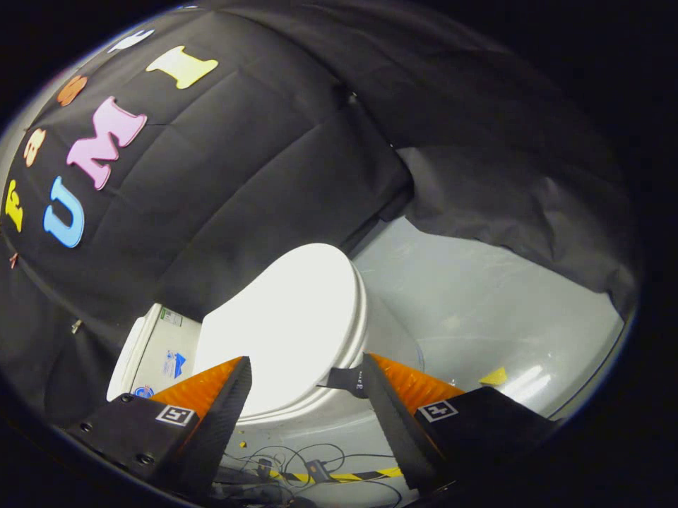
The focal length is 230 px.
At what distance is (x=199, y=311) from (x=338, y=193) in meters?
0.936

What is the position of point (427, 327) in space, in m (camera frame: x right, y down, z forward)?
(0.296, 0.267, 0.665)

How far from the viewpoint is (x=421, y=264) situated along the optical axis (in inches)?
33.59

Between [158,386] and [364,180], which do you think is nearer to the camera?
[158,386]

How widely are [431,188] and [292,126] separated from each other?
61.1cm

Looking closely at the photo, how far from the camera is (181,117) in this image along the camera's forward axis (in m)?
0.490

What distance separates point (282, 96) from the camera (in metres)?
0.592

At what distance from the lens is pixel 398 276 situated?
882 millimetres

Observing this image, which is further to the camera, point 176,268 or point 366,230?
point 366,230

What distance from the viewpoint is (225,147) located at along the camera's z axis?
62.9 cm

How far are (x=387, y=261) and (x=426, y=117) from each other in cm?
68.3

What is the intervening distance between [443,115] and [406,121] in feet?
0.545

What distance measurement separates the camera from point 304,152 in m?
0.751

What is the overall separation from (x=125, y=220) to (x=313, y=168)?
0.808 meters

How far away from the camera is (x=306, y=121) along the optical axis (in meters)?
0.682

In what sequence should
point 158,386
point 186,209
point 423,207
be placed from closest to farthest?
point 158,386 → point 186,209 → point 423,207

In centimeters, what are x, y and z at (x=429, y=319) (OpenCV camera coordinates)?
(30.3, 24.1, 68.0)

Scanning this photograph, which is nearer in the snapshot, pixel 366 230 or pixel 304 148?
pixel 304 148

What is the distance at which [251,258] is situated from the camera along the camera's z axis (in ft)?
3.014

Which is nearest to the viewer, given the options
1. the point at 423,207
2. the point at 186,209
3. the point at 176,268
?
the point at 186,209

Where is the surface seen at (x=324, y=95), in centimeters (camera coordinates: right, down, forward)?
(-2.5, -67.7, 64.2)

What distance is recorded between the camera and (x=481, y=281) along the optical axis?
0.641 m

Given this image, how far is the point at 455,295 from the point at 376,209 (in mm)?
561
